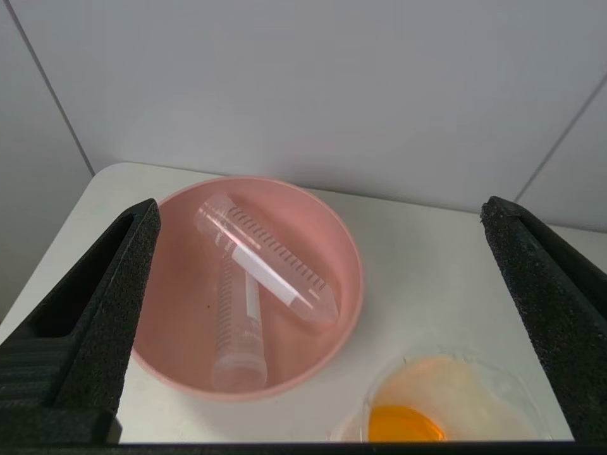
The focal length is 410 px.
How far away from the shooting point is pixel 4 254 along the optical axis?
590mm

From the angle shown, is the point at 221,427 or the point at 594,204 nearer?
the point at 221,427

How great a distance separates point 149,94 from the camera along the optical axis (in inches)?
12.60

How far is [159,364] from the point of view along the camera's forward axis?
0.736 feet

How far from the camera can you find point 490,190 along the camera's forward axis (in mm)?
360

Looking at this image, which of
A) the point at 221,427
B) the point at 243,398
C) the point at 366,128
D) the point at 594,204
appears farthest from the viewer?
the point at 594,204

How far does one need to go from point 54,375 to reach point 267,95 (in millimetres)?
274

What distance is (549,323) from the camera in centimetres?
9.0

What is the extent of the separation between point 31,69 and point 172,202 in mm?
170

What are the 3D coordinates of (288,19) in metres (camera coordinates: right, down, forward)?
(-0.010, -0.133, 0.258)

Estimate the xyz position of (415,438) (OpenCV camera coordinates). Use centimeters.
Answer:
(7.2, 13.6, 26.4)

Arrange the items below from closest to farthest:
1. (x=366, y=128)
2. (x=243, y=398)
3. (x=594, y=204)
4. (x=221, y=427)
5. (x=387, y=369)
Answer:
(x=243, y=398)
(x=221, y=427)
(x=387, y=369)
(x=366, y=128)
(x=594, y=204)

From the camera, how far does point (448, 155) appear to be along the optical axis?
0.334 m

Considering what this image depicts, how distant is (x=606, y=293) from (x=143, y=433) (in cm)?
27.0

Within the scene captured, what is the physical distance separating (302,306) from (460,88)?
0.186m

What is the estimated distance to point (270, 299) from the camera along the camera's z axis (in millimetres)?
308

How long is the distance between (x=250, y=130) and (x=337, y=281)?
0.488 feet

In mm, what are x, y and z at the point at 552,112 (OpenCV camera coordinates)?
(176, -81, 291)

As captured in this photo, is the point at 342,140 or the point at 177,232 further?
the point at 342,140

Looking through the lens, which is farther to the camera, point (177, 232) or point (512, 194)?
point (512, 194)

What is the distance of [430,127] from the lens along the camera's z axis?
1.030ft

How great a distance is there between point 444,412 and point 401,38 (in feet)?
0.810

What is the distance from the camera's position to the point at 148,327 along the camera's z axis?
0.814 feet
